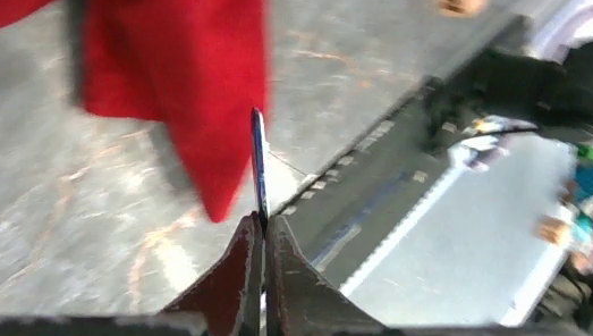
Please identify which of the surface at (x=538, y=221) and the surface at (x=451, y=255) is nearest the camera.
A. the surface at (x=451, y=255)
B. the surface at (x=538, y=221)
A
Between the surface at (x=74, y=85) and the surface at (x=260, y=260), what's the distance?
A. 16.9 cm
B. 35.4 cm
A
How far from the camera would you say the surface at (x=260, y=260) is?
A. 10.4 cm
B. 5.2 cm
A
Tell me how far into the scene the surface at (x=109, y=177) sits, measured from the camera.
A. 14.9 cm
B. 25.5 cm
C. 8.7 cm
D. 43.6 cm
B
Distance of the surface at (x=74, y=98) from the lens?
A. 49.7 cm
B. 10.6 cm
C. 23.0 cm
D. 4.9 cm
C
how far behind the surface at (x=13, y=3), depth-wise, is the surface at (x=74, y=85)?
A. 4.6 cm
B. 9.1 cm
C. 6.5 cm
A
